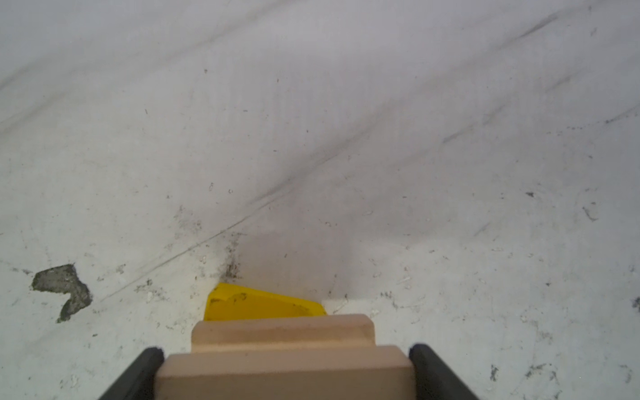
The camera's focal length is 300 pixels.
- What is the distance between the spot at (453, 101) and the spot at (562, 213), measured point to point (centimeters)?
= 8.9
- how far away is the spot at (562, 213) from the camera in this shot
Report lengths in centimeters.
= 19.9
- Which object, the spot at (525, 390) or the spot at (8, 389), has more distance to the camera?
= spot at (525, 390)
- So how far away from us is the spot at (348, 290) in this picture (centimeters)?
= 17.4
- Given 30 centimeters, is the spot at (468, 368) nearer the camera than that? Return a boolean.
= True
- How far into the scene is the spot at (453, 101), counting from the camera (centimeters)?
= 19.3
